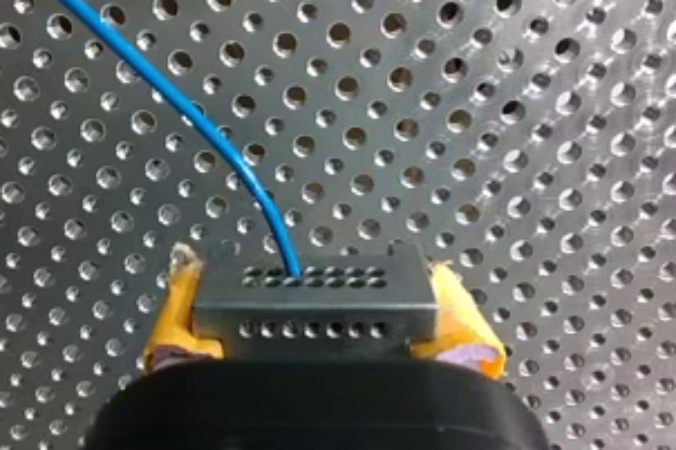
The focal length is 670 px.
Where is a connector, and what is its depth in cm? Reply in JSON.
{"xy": [314, 285], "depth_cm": 12.6}
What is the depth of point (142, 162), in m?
0.27
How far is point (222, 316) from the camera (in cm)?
12.0
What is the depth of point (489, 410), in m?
0.09
